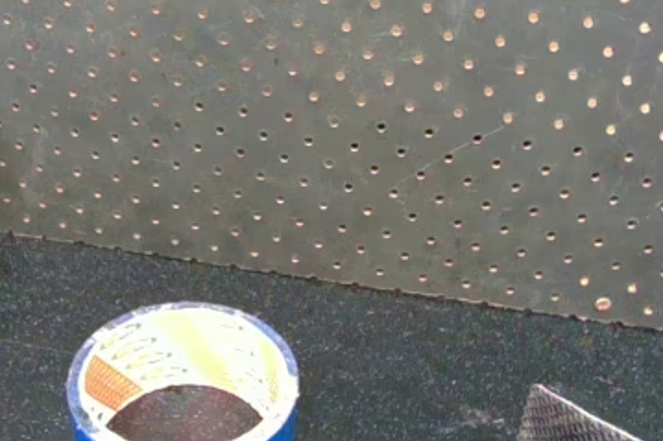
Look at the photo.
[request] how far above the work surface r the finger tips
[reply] about 15.2 cm
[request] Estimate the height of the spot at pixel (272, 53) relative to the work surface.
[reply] about 13.7 cm
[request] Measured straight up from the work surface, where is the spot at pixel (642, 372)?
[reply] about 0.0 cm
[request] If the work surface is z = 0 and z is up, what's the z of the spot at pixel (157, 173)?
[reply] about 5.8 cm
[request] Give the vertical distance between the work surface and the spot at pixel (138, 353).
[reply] about 2.8 cm
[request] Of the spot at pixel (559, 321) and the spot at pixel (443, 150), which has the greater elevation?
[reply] the spot at pixel (443, 150)
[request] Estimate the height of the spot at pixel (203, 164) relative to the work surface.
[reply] about 6.8 cm
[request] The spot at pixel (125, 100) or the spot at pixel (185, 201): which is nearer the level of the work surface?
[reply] the spot at pixel (185, 201)
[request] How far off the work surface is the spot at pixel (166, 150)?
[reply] about 7.4 cm
